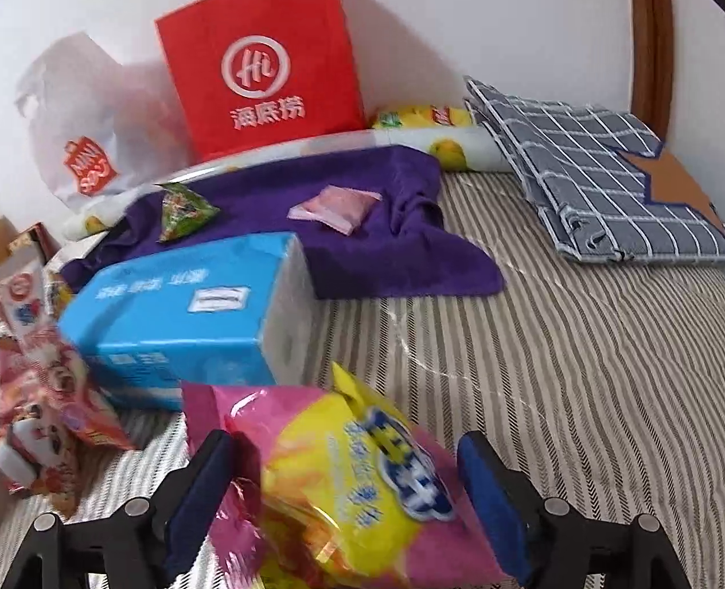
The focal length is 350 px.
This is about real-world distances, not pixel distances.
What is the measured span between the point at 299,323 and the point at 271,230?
14.8cm

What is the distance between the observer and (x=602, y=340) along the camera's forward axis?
6.90 inches

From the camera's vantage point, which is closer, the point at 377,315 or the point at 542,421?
the point at 542,421

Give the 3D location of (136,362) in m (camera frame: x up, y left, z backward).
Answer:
(-0.029, 0.106, -0.139)

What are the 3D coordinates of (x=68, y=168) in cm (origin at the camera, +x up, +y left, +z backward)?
(21.8, 44.6, -38.0)

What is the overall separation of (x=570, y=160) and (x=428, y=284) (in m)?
0.231

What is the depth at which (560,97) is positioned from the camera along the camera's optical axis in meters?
0.431

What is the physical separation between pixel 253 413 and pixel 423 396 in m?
0.088

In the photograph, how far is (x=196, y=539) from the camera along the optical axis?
6.4 centimetres

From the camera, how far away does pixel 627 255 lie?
20.8 cm

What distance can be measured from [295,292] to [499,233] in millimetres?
183

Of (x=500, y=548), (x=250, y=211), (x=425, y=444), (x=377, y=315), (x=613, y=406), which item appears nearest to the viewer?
(x=500, y=548)

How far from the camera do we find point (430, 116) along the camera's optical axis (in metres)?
0.434

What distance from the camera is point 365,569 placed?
6.9 centimetres

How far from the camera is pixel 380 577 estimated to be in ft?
0.229

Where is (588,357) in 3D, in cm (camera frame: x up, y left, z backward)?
(-3.1, -12.8, -16.8)

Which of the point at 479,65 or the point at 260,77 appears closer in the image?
the point at 260,77

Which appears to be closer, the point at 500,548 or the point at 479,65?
the point at 500,548

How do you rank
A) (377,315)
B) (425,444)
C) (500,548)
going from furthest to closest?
(377,315), (425,444), (500,548)

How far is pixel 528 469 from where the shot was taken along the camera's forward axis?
0.409 feet

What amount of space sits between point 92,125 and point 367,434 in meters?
0.524

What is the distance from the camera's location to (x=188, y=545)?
6.0 centimetres

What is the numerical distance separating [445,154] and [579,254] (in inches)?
7.91
